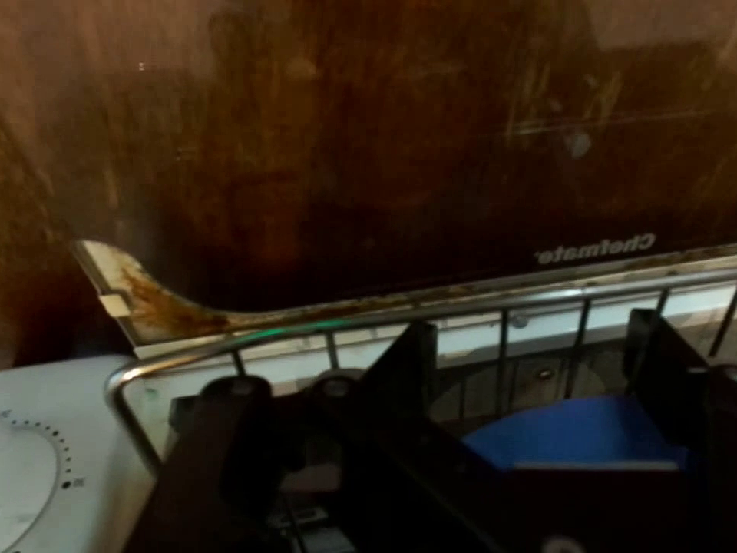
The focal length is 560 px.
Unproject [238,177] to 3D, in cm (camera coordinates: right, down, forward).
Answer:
(-3.7, -2.9, 16.8)

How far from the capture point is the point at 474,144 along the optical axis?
16.8 centimetres

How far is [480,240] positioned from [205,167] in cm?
9.1

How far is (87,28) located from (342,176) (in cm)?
7.1

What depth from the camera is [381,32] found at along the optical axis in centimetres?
14.4

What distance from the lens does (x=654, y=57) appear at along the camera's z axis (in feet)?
0.508

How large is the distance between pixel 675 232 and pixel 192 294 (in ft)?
0.574

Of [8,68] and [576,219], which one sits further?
[576,219]

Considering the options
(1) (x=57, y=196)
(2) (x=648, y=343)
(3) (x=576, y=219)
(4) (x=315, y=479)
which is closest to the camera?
(4) (x=315, y=479)

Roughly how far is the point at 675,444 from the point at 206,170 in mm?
143

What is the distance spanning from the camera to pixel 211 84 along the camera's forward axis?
0.487 feet

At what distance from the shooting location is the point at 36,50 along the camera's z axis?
14.0 cm

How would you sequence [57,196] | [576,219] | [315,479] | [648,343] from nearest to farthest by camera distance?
1. [315,479]
2. [648,343]
3. [57,196]
4. [576,219]

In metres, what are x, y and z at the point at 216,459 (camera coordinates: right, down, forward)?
(-0.025, 0.030, 0.096)

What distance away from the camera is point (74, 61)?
0.466 ft

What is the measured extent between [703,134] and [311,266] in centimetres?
13.6

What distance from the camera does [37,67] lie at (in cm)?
14.3

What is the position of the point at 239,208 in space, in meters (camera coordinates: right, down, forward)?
(-0.039, -0.021, 0.175)

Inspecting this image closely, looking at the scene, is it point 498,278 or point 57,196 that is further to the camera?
point 498,278

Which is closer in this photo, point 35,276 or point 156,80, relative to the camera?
point 156,80

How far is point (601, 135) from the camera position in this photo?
17.0 centimetres

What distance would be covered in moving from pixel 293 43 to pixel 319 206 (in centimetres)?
5.0

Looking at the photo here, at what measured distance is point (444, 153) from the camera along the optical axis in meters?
0.169
